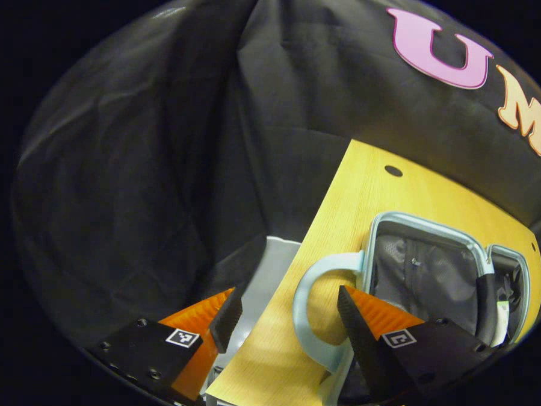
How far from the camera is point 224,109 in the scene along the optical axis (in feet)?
1.711

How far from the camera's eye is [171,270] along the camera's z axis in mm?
481

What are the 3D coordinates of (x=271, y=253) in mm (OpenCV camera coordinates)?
(0, 304, 995)

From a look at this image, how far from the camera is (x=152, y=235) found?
1.297 ft

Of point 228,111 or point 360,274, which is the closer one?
point 360,274

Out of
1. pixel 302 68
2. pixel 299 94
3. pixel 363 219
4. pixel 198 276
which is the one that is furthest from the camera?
pixel 198 276

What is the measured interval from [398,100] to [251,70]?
0.462 metres

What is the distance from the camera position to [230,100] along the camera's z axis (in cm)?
52.1

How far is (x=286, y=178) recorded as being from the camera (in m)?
0.774

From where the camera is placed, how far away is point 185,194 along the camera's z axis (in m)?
0.497

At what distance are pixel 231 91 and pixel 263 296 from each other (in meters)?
0.959

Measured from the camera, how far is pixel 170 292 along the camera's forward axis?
1.565ft

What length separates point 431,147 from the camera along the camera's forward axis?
42.8 centimetres

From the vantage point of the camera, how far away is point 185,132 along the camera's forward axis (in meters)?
0.414

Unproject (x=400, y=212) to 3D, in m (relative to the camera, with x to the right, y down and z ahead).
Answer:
(0.185, 0.013, 0.230)

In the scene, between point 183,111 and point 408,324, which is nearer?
point 408,324

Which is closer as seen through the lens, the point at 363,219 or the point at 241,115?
the point at 363,219

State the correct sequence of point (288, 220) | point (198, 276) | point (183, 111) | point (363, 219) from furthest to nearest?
1. point (288, 220)
2. point (198, 276)
3. point (183, 111)
4. point (363, 219)

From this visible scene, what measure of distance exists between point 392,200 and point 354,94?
14.96 inches

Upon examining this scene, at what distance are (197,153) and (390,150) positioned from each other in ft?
1.957

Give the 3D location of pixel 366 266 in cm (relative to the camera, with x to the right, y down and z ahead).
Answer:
(10.2, 7.7, 17.6)

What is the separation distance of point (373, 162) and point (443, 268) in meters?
0.380

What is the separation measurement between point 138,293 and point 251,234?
0.615 metres
